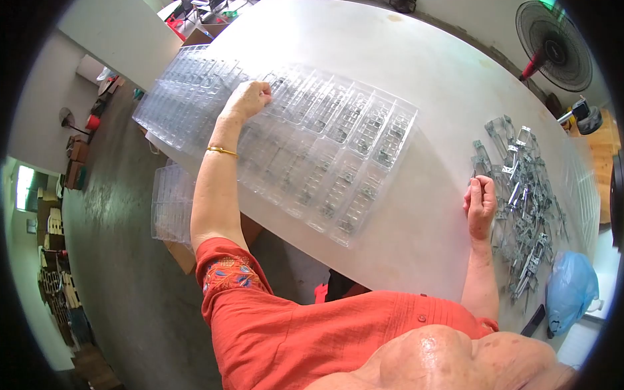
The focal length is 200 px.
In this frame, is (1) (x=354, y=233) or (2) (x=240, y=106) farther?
(1) (x=354, y=233)

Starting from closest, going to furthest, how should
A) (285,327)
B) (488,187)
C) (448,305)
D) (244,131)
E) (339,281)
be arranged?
(285,327)
(448,305)
(488,187)
(244,131)
(339,281)

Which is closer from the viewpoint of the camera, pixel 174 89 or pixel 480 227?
pixel 480 227

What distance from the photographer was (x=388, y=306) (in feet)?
0.84

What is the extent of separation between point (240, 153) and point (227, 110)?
139 millimetres

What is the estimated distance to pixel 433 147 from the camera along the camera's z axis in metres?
0.41

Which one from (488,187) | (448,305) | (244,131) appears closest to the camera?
(448,305)

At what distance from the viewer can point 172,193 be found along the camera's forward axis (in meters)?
0.75

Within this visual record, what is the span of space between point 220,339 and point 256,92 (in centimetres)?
41.3

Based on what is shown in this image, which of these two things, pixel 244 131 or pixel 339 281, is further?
pixel 339 281

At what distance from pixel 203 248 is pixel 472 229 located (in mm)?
498

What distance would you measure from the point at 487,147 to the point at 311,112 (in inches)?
18.62

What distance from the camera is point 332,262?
1.342 feet

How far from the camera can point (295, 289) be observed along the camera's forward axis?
1.11 m

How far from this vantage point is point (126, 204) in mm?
1557

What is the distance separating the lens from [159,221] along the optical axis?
2.445 ft

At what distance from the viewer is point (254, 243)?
3.844ft

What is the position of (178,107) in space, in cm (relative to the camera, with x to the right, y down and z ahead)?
(-37.7, -25.0, 44.7)

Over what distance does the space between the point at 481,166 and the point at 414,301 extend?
0.37 meters

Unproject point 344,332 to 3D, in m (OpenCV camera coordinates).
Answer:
(0.039, 0.167, 0.205)

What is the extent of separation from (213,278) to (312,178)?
11.07 inches

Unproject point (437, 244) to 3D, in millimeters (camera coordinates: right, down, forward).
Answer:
(278, 108, 381)

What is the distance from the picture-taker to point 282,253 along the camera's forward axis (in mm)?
1126
